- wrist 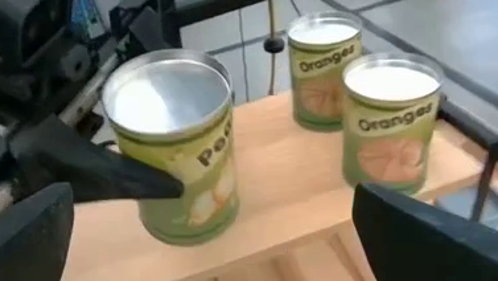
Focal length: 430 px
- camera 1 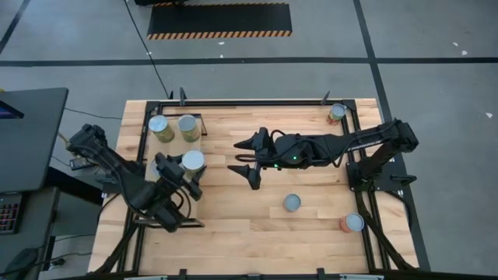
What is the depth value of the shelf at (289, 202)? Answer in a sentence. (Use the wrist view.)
The z-distance from the camera to the shelf at (289, 202) is 38.3 cm.
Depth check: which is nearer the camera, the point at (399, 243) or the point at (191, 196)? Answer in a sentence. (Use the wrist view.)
In the comparison between the point at (399, 243) and the point at (191, 196), the closer to the camera is the point at (399, 243).
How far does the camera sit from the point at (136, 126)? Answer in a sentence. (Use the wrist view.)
As far as I can tell, the point at (136, 126) is 20.9 cm from the camera.
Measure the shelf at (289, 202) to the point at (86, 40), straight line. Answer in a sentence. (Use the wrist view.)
The actual distance between the shelf at (289, 202) and the point at (86, 40) is close to 22.0 cm.
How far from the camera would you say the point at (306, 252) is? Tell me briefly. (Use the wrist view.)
The point at (306, 252) sits 51.8 cm from the camera.
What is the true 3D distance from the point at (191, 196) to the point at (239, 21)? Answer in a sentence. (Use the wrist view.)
The distance of the point at (191, 196) from the point at (239, 21) is about 285.8 cm.
